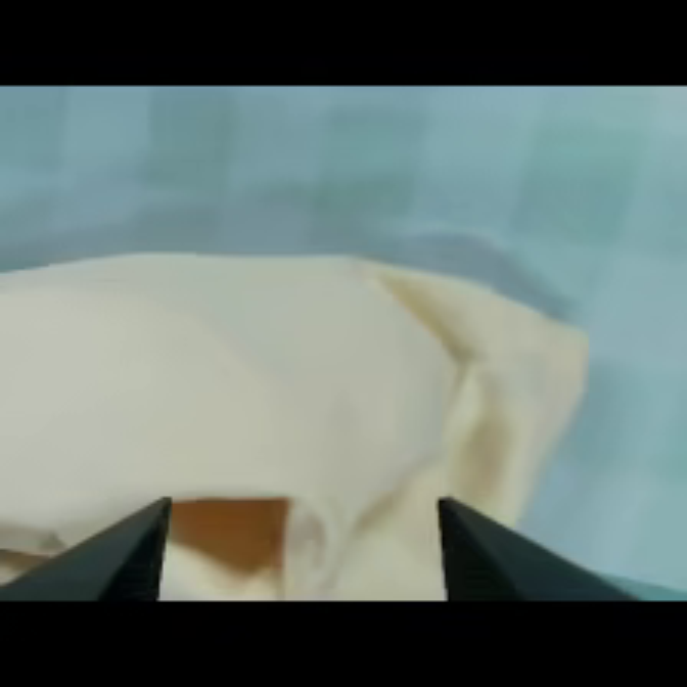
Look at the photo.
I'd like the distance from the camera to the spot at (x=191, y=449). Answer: 11.2 in
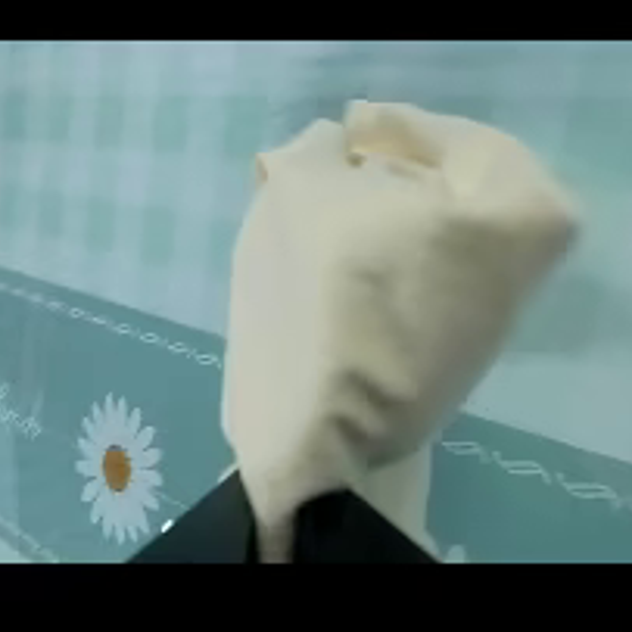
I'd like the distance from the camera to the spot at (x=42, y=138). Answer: 25.1 in
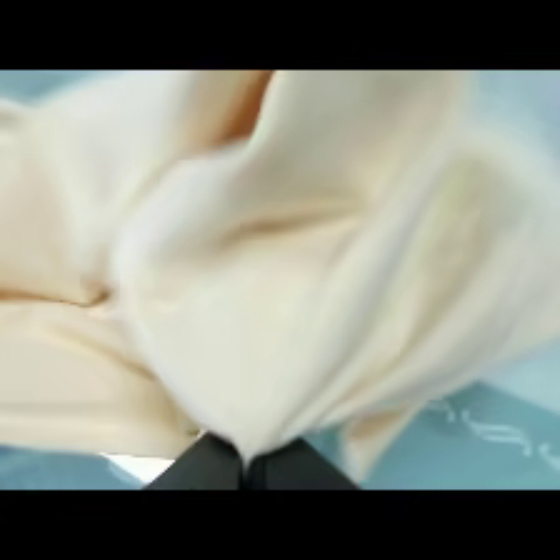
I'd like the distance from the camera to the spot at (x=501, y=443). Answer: 9.9 in
